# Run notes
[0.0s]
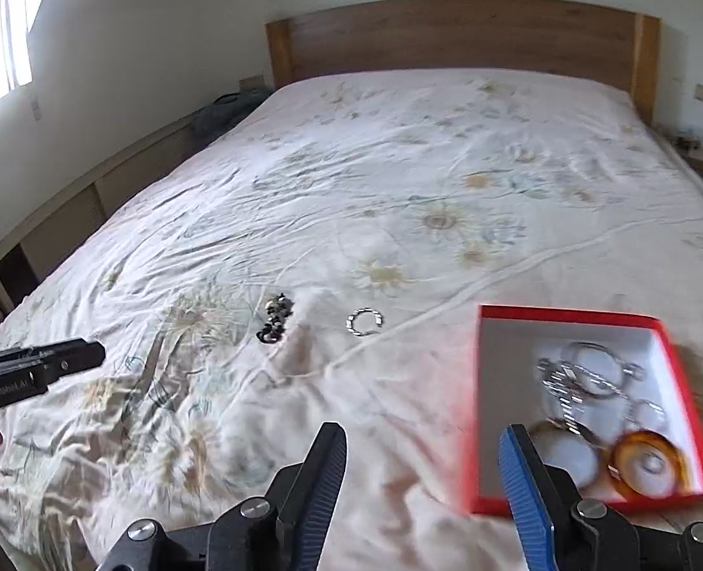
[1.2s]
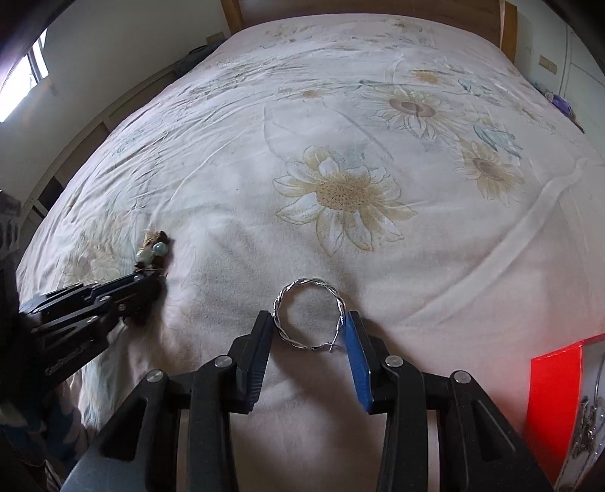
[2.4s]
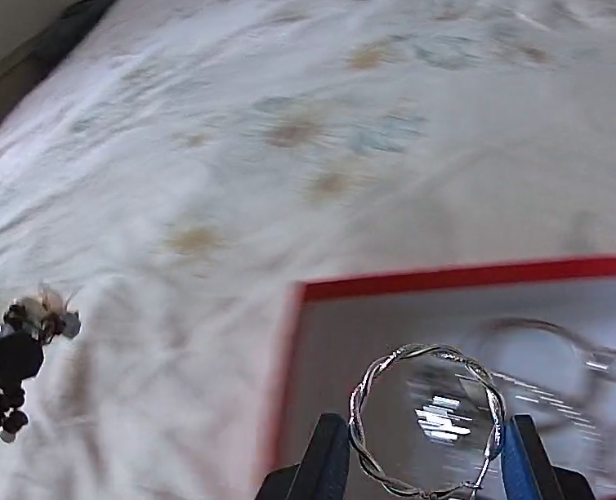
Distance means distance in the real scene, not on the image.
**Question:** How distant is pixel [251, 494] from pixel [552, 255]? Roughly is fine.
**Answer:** 23 cm

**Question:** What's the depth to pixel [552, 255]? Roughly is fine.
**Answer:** 29 cm

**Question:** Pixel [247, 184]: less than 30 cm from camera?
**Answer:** No

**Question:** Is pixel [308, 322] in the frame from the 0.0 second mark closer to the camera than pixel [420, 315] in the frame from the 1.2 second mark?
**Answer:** No

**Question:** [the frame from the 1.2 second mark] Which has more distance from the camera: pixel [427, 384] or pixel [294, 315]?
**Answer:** Pixel [294, 315]

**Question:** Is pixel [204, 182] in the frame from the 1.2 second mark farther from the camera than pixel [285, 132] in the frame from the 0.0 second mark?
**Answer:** No

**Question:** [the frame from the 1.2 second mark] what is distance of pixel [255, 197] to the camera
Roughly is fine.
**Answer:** 15 cm

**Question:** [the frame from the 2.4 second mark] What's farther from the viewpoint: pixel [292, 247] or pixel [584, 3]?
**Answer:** Pixel [584, 3]

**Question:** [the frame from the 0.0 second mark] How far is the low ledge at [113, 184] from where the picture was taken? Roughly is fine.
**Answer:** 157 cm

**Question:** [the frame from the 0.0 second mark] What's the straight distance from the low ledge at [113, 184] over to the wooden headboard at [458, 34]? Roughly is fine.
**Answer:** 168 cm

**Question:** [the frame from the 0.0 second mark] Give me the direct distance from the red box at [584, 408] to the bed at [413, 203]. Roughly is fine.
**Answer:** 45 cm

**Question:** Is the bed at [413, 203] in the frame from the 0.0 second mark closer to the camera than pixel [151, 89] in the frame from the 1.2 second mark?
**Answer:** Yes

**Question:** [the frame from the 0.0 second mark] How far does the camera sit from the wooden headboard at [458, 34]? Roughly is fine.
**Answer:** 147 cm

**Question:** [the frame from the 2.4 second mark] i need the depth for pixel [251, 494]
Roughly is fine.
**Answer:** 24 cm

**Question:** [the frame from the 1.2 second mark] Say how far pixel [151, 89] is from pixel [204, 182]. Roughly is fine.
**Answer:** 171 cm

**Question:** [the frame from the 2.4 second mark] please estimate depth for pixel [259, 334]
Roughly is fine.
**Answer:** 32 cm

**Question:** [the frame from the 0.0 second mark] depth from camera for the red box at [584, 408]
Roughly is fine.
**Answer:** 30 cm

